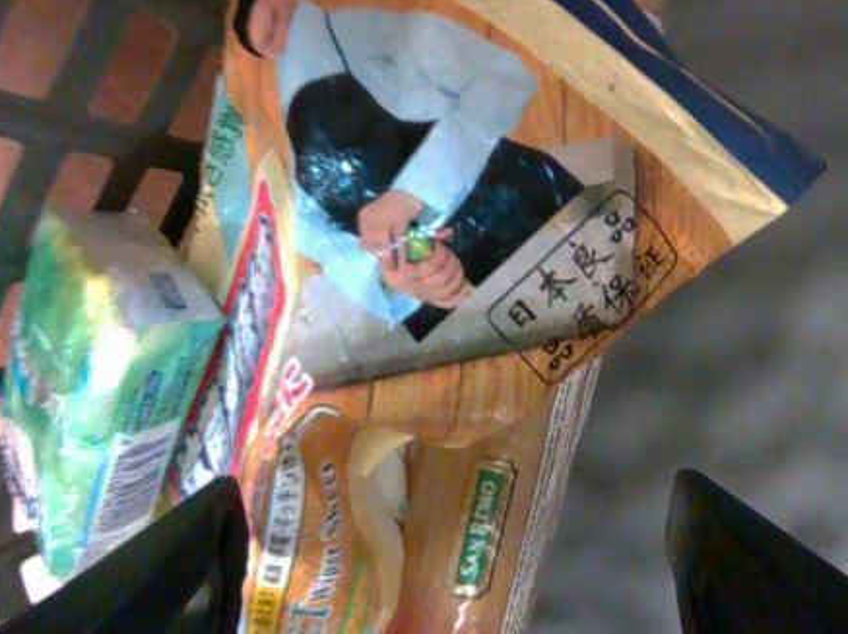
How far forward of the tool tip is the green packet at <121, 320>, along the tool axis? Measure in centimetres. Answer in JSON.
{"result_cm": 3.9}
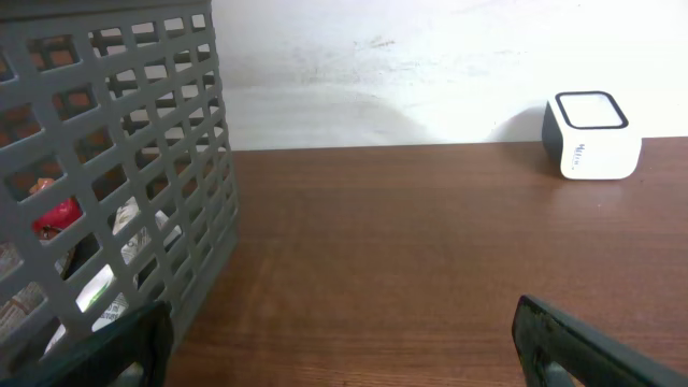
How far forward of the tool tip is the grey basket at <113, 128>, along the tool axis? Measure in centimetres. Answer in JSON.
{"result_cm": 12.0}
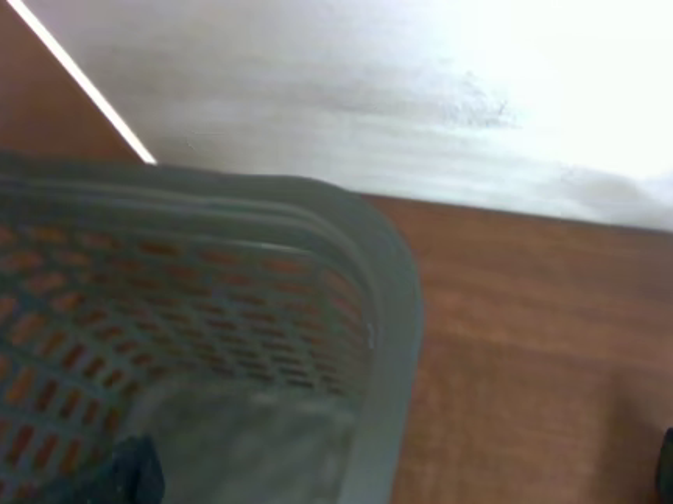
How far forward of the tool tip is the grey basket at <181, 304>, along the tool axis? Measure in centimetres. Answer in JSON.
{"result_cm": 21.7}
